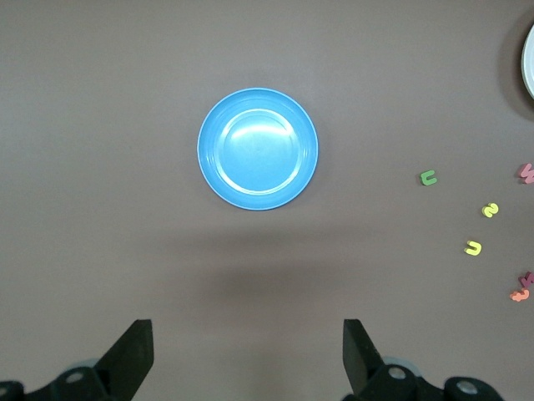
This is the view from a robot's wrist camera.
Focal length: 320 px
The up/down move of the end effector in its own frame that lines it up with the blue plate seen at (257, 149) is 5 in up.
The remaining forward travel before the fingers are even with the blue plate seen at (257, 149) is 16 in.
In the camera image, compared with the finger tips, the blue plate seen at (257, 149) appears higher.
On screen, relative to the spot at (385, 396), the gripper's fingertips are higher.
